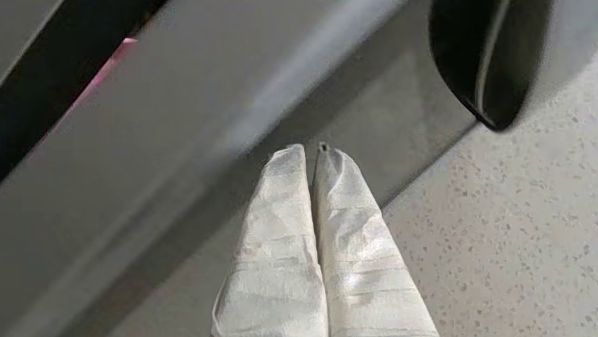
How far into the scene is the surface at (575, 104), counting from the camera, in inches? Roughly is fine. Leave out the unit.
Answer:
14
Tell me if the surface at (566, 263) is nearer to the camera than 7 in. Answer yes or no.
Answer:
no
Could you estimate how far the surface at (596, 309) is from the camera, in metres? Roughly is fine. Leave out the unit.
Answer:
0.34
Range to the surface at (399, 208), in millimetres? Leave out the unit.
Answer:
374
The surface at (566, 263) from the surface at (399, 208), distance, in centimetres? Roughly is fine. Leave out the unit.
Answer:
11
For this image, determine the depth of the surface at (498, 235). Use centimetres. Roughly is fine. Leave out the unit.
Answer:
35
